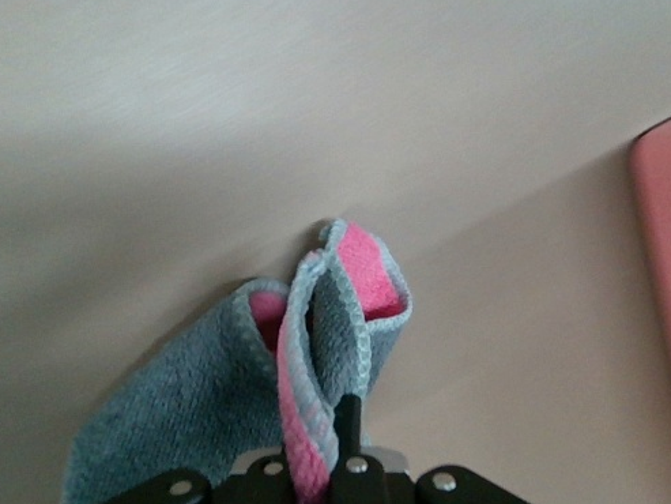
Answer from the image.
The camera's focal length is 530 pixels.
| the spot at pixel (511, 176) range from camera | 224 mm |
| the spot at pixel (668, 322) range from camera | 258 mm |
| the spot at pixel (223, 358) range from camera | 176 mm |
| the spot at pixel (272, 489) range from camera | 112 mm |
